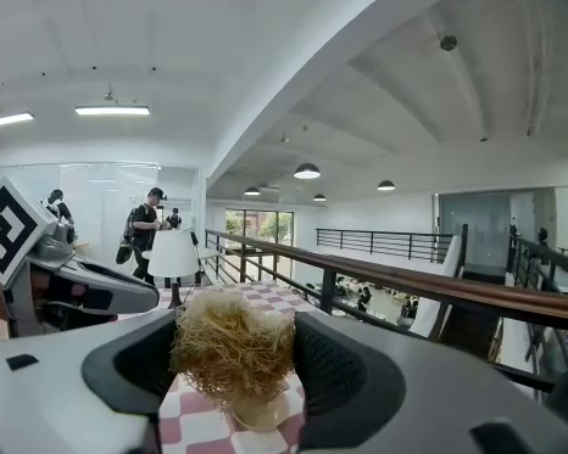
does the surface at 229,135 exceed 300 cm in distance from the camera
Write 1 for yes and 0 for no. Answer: 0
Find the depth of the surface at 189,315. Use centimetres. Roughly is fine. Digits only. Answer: 7
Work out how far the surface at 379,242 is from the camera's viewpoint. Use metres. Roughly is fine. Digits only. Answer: 6.15
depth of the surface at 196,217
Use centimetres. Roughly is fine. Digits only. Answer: 367
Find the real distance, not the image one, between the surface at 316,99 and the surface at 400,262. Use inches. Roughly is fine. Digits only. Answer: 205
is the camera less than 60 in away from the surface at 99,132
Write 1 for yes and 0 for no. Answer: 0
